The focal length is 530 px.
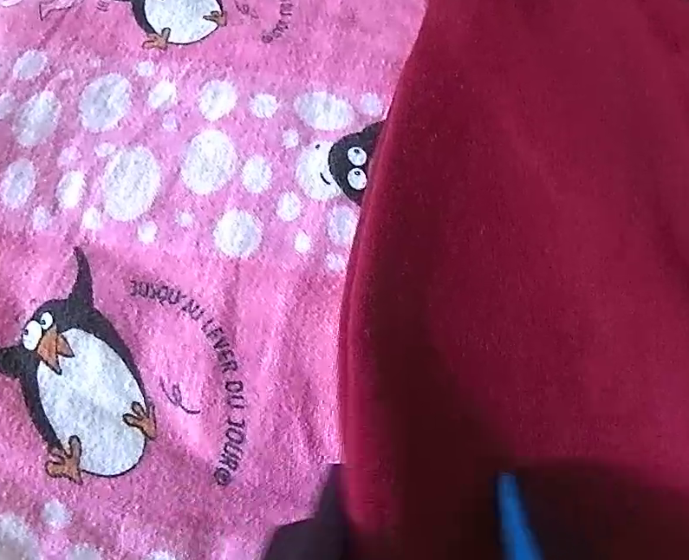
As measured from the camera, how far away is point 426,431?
113 mm

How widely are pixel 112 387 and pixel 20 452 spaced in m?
0.031

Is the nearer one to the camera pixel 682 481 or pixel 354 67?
pixel 682 481

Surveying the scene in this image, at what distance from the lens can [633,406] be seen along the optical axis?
121 millimetres

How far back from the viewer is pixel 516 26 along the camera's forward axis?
7.04 inches

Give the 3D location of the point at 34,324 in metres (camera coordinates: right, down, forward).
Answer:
(-0.084, 0.009, 0.127)

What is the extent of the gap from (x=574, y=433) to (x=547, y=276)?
0.043m

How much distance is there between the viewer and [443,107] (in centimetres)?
15.9

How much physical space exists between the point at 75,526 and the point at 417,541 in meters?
0.081

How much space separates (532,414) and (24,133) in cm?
17.5

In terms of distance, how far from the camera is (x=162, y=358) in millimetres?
129

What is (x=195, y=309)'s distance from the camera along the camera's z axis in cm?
13.6

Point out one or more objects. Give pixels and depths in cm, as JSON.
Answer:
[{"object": "pink penguin blanket", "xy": [87, 206], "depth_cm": 14.5}, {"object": "dark red fleece garment", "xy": [676, 241], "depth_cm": 14.3}]

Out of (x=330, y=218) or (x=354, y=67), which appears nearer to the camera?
(x=330, y=218)

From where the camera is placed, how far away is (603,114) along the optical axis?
16.3cm

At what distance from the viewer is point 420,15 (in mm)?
193

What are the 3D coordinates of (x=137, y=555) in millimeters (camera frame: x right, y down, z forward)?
(-50, 61, 105)

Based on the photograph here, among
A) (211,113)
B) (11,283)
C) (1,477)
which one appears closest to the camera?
(1,477)
